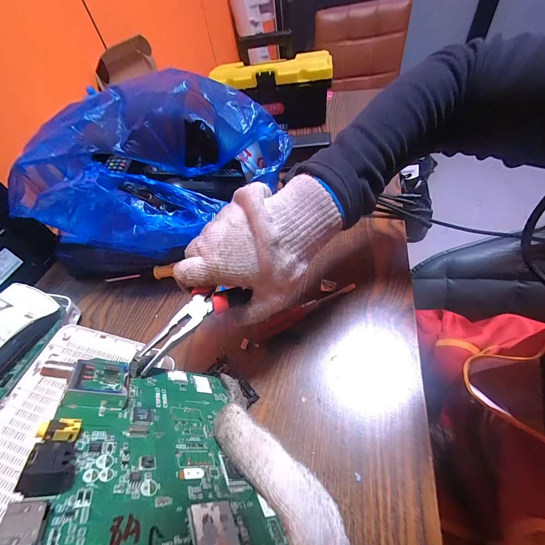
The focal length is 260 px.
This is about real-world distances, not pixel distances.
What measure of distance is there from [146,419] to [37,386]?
20.9cm

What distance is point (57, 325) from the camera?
0.309 metres

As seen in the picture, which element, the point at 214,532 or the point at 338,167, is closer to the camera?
the point at 214,532

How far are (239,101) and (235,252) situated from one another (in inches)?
11.24

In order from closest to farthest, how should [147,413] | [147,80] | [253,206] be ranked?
[147,413]
[253,206]
[147,80]

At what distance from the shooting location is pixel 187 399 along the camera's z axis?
0.588ft

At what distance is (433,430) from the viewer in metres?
0.350

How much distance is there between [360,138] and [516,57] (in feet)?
0.407

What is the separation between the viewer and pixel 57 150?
12.59 inches

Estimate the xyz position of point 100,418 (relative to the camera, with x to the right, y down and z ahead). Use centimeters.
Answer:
(-9.0, 7.7, 13.5)

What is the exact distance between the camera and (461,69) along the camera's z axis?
0.217 metres

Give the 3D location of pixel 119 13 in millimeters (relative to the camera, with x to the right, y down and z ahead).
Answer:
(-535, -908, 926)

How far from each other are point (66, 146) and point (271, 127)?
0.268 metres

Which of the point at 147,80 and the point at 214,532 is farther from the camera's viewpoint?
the point at 147,80

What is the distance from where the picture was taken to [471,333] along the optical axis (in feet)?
1.309

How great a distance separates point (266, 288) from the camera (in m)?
0.211

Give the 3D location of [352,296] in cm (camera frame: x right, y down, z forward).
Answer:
(10.0, 3.0, 32.5)

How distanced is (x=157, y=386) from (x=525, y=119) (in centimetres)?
34.6

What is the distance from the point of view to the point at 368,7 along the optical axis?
82.6 cm

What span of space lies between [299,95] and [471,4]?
4.019 ft

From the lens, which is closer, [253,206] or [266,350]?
[253,206]

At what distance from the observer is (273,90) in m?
0.591

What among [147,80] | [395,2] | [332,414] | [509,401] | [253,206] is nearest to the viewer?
[253,206]
